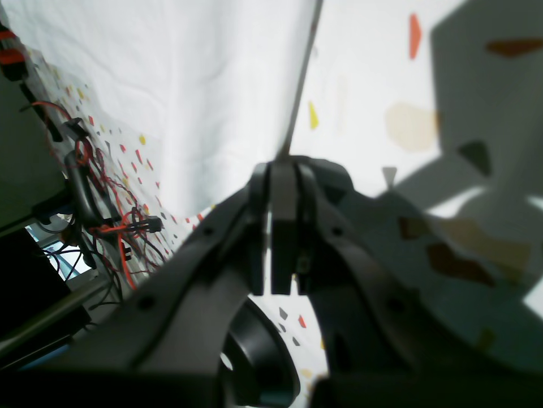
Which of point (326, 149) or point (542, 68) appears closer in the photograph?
point (542, 68)

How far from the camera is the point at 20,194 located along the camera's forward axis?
636 mm

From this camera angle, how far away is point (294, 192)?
96 mm

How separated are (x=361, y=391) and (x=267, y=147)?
114mm

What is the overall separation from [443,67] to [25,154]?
0.750 m

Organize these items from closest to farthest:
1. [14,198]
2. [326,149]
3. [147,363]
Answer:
1. [147,363]
2. [326,149]
3. [14,198]

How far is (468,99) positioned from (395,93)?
19 millimetres

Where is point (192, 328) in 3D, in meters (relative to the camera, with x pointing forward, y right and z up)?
(0.067, -0.017, -0.027)

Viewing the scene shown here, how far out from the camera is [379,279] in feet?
0.224

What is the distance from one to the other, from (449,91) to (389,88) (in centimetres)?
1.6

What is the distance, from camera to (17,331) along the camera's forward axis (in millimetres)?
968

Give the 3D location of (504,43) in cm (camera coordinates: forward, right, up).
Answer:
(6.5, 5.1, 3.5)

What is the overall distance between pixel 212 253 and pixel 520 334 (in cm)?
10.0

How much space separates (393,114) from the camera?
92mm

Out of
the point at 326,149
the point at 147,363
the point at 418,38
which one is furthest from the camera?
the point at 326,149

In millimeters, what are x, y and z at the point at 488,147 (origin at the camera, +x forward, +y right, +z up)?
(77, 56, 14)

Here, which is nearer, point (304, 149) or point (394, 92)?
point (394, 92)

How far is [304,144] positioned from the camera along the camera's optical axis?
0.123m

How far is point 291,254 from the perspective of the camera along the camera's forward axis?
9.2cm

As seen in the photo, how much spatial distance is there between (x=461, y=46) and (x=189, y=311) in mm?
87

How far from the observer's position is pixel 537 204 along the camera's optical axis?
0.075 meters

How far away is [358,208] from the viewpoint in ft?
0.386

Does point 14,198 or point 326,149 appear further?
point 14,198
